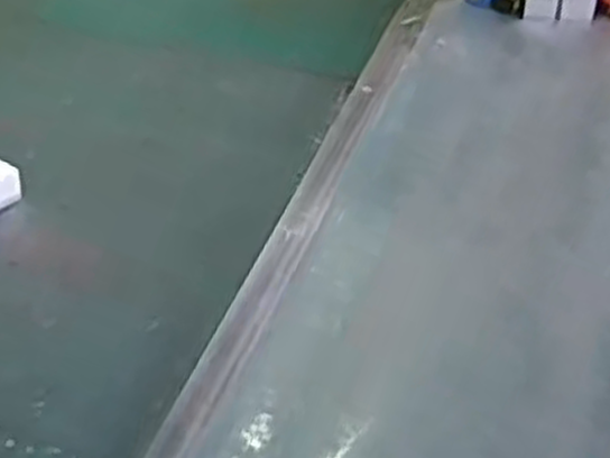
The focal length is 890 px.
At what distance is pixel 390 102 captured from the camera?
87.3cm

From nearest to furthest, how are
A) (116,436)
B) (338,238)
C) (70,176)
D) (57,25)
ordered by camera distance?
(116,436), (338,238), (70,176), (57,25)

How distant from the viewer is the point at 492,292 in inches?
27.66

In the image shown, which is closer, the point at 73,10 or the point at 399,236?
the point at 399,236

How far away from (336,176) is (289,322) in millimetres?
175

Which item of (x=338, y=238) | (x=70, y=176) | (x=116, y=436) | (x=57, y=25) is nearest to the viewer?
(x=116, y=436)

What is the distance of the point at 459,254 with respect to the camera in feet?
2.401

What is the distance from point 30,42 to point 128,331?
47.6cm

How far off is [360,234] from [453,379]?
0.502 feet

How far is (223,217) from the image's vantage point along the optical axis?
75.9cm

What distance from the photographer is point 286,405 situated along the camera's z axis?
626 millimetres

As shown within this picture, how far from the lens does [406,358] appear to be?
0.660 metres

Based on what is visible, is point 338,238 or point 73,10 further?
point 73,10

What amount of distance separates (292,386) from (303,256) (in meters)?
0.124

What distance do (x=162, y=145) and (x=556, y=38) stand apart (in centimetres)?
44.4

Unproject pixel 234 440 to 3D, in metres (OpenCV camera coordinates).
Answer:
(-0.048, 0.142, 0.600)

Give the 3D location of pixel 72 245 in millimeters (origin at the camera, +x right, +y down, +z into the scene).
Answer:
(-202, 14, 756)

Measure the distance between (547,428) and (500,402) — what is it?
3.5 centimetres

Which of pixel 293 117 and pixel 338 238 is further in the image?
pixel 293 117

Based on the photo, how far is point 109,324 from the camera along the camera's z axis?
68.5cm

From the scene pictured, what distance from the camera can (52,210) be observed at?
784 millimetres

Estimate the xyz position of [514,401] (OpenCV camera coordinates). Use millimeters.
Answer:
(144, 119, 632)

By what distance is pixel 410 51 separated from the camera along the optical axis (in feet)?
3.066
